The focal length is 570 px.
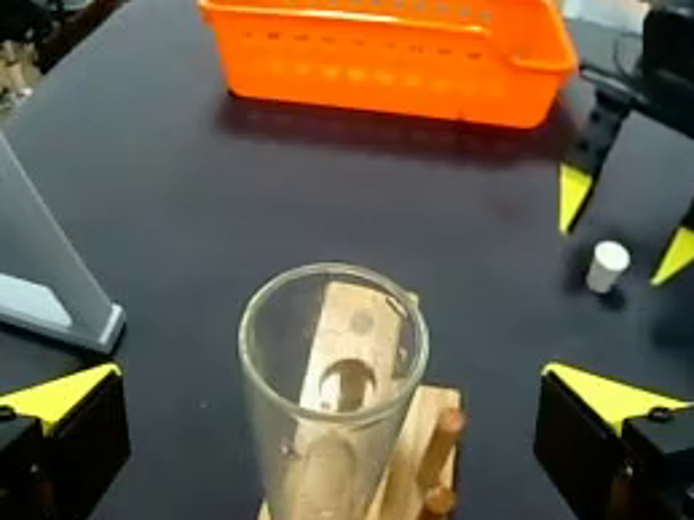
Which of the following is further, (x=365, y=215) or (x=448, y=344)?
(x=365, y=215)

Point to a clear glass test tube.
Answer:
[325, 435]

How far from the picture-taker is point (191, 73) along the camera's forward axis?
477 mm

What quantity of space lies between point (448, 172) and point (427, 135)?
0.046m

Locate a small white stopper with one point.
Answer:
(606, 272)

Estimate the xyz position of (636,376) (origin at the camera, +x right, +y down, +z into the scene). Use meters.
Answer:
(0.163, 0.071, 0.290)

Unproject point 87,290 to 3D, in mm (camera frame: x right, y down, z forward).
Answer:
(-132, 19, 270)

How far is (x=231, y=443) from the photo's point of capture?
0.263m

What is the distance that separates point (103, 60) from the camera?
49.4cm

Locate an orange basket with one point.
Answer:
(381, 36)

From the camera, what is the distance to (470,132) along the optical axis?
1.418ft

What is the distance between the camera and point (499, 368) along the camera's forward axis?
0.296 m

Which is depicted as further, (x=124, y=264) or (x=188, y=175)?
(x=188, y=175)

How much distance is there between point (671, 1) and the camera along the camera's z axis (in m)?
0.229

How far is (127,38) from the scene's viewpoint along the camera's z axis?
0.522 metres

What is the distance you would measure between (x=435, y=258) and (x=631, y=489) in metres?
0.281

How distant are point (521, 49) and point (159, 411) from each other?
0.444 m

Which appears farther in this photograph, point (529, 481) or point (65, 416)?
point (529, 481)

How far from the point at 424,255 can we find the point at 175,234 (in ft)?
0.513

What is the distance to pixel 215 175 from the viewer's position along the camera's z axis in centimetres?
38.9
